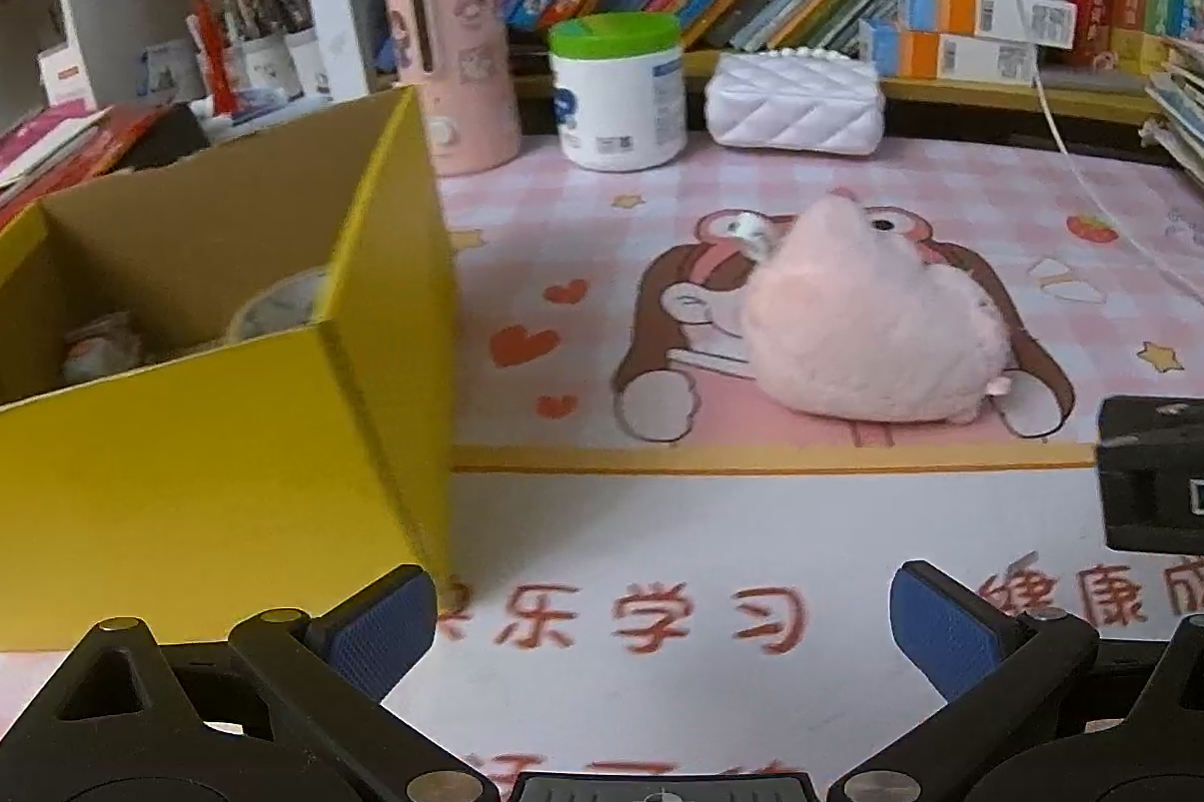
[request] If the photo were cut vertically halfway between the pink plush toy and the green-lidded white jar, would the pink plush toy be on the left or right piece?
A) right
B) left
[reply] A) right
[request] If the robot grabbed the green-lidded white jar when it meant to grab the pink plush toy, did it err to the left or right?
A) right
B) left
[reply] B) left
[request] Would the NumPy slice img[:, img.shape[1] // 2:] include the white quilted purse?
A) no
B) yes
[reply] B) yes
[request] If the gripper were lined up over the tape roll but meant to reach the white quilted purse, which way should it shift in the image, left or right?
A) left
B) right
[reply] B) right
[request] With the gripper at the image centre, which of its sides is less likely to bump the yellow cardboard box at x=165, y=422, left or right?
A) left
B) right
[reply] B) right
[request] To group a napkin with the tape roll, which side of the photo, left or right, should it be placed on?
A) right
B) left
[reply] B) left
